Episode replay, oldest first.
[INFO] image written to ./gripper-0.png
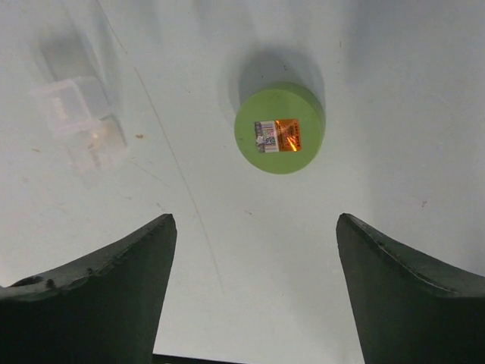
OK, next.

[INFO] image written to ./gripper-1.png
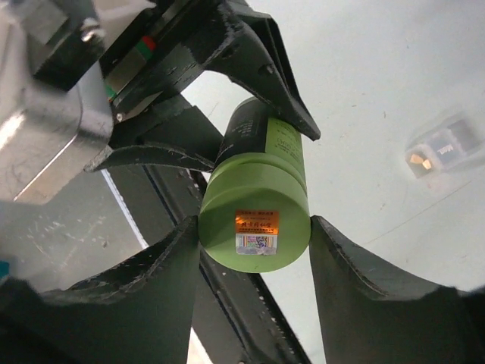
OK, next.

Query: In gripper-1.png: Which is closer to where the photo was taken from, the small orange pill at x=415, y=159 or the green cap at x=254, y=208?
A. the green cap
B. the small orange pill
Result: A. the green cap
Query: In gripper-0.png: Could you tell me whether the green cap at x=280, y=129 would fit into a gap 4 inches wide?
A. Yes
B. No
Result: A. Yes
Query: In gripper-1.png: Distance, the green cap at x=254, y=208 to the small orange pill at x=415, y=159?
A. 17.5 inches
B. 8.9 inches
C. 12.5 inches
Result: C. 12.5 inches
